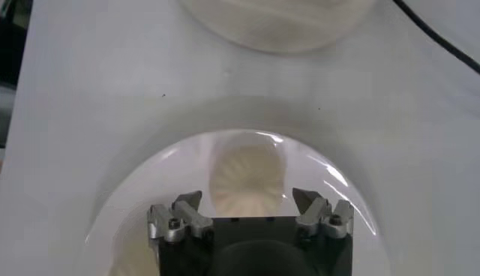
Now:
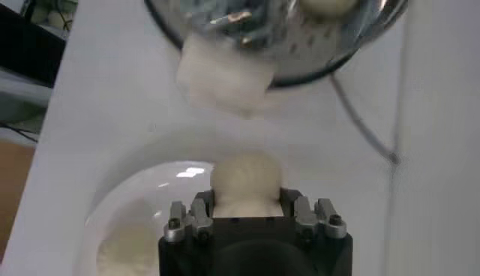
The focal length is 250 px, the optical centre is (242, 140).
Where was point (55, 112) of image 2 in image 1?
[32, 89]
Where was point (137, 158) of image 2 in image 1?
[151, 137]
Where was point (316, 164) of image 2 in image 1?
[391, 116]
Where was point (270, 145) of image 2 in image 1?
[326, 98]
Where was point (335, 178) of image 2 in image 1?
[419, 132]
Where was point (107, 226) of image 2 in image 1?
[122, 235]
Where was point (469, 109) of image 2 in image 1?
out of view
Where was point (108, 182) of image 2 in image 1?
[116, 175]
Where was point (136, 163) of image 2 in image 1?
[150, 145]
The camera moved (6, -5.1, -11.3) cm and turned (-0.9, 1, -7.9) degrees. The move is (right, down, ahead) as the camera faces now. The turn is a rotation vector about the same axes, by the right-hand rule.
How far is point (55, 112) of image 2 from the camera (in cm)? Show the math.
Same point in image 1: (32, 89)
Lens distortion: small
With the camera's turn undone = (32, 89) rotated by (0.9, -1, 7.9) degrees = (33, 55)
Shift in y = 55 - 112 = -57 px
Pixels from centre = 55 - 140 = -85 px
Depth = (focal length * move down - pixels from centre * move ahead) / shift = (250 * (-5.1) - (-85) * (-11.3)) / (-57) = (-1275 - 960.5) / (-57) = -2235.5 / (-57) = 39.2 cm
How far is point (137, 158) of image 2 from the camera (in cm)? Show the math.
Same point in image 1: (151, 137)
Lens distortion: small
With the camera's turn undone = (151, 137) rotated by (0.9, -1, 7.9) degrees = (148, 120)
Shift in y = 120 - 158 = -38 px
Pixels from centre = 120 - 140 = -20 px
Depth = (focal length * move down - pixels from centre * move ahead) / shift = (250 * (-5.1) - (-20) * (-11.3)) / (-38) = (-1275 - 226) / (-38) = -1501 / (-38) = 39.5 cm
